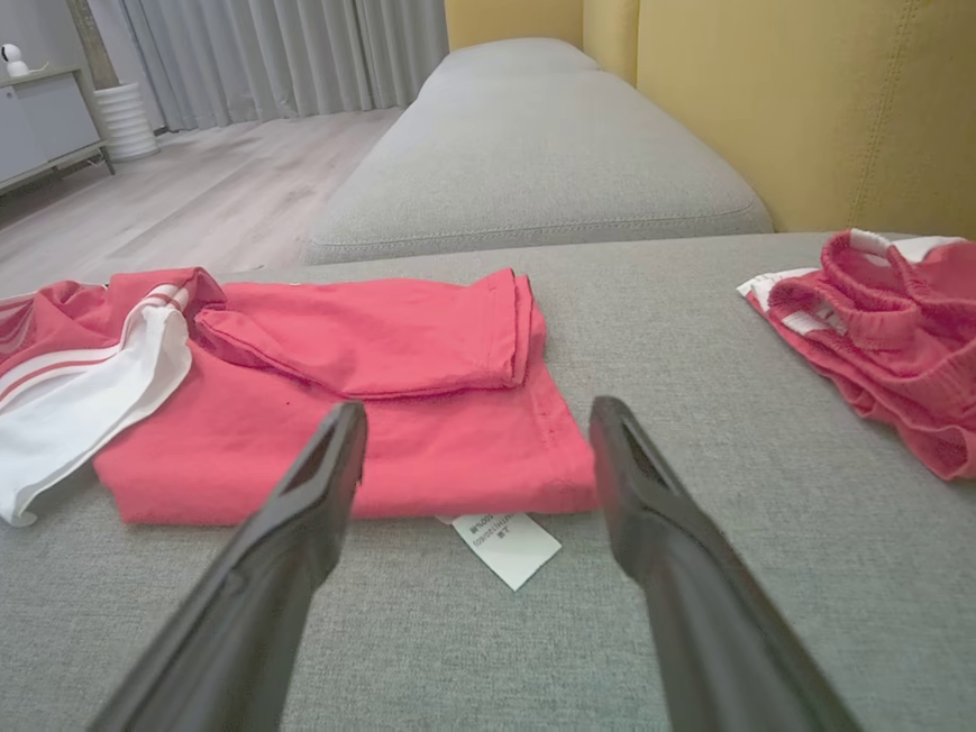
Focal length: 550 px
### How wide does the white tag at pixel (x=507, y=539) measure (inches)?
1.1 in.

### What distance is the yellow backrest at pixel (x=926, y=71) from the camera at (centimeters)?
44.5 cm.

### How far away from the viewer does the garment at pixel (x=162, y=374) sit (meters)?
0.268 m.

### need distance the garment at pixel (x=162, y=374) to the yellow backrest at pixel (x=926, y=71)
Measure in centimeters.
61.4 cm.

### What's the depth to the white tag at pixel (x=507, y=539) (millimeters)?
205 mm.

